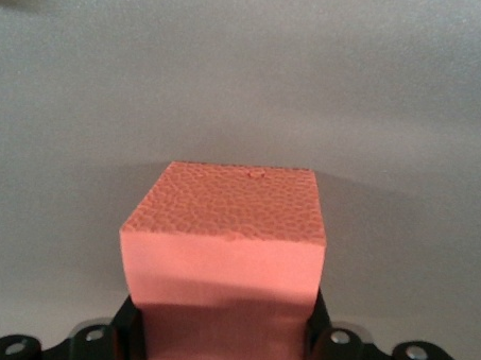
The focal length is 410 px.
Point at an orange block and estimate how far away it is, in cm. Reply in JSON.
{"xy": [223, 242], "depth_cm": 11.9}
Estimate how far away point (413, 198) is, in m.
0.171
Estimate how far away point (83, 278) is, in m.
0.199
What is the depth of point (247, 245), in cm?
11.9
